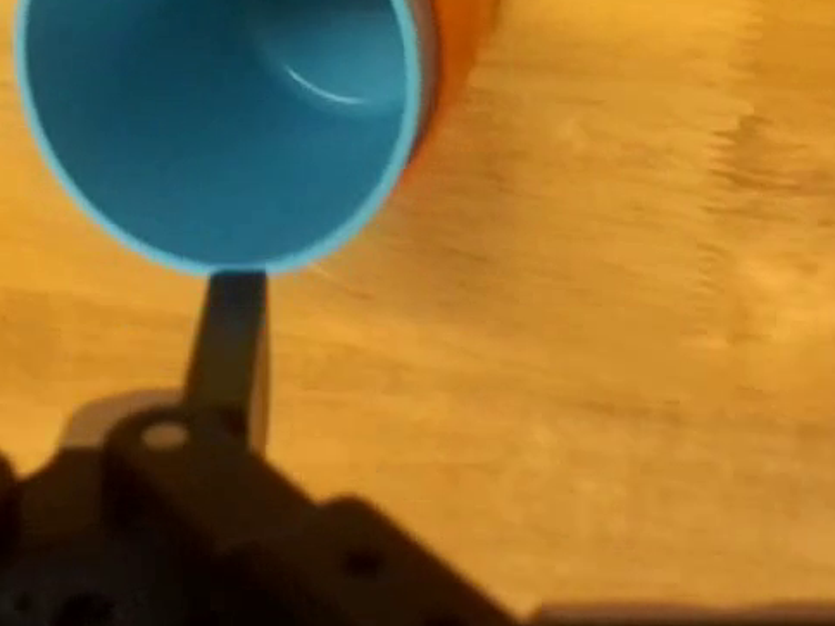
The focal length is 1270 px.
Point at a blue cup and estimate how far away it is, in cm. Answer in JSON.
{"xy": [221, 50], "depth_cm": 30.1}
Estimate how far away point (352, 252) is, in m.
0.340
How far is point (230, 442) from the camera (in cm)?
11.5
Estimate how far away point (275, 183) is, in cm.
26.5
